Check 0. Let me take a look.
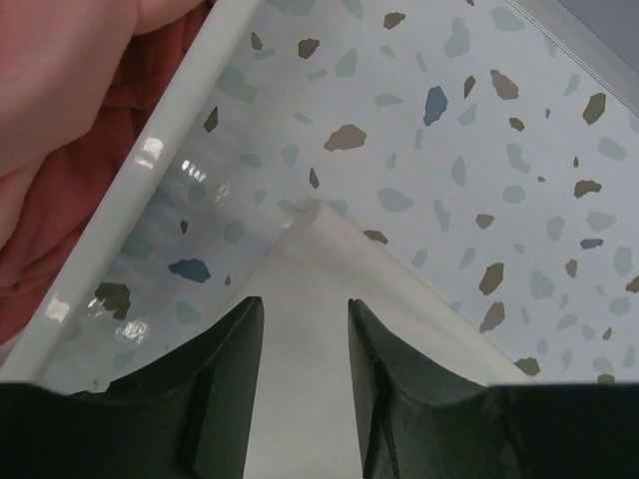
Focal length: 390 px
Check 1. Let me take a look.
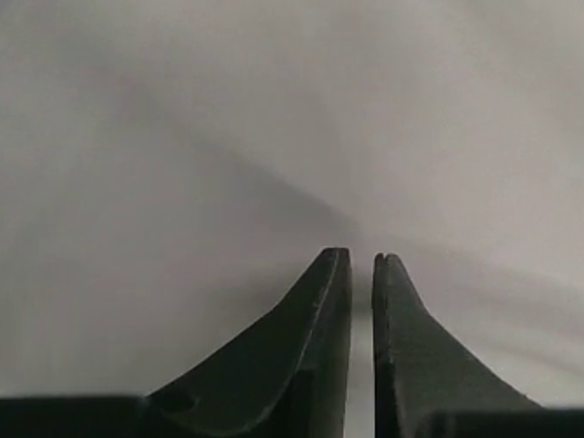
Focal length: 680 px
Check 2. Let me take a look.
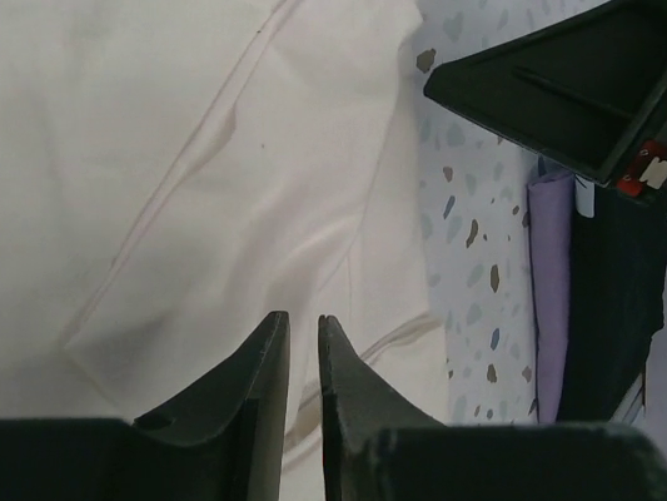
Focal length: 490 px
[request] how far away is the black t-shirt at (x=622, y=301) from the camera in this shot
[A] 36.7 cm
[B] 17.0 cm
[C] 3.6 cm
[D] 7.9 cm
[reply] A
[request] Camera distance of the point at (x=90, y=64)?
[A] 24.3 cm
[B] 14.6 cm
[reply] B
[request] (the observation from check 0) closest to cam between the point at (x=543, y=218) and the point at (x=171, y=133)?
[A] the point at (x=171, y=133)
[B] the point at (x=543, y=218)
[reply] A
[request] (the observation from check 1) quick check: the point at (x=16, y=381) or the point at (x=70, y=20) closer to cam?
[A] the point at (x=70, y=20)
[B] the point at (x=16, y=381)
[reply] A
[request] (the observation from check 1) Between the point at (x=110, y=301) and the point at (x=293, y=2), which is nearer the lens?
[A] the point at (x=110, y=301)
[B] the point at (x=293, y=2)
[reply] B
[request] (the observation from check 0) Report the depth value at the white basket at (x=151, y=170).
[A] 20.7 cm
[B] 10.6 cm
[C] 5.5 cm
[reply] B
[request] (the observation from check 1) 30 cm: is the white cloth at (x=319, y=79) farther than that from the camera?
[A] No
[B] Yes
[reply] A
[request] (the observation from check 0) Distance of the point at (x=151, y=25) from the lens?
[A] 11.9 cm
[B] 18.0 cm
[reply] A
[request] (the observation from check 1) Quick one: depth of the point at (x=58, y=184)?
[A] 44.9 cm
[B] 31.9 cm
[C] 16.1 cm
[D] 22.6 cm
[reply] C
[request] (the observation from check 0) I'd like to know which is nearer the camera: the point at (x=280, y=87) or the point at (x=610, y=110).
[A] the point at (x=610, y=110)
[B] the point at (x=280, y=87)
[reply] B
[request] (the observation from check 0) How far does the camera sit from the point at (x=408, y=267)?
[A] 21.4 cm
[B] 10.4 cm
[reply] A
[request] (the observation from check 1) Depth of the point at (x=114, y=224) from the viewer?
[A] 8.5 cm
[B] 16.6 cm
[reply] B
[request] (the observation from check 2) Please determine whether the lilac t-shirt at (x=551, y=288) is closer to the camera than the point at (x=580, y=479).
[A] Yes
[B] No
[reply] B
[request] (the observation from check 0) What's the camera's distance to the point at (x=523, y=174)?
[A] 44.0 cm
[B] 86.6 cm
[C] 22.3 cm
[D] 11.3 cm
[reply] C
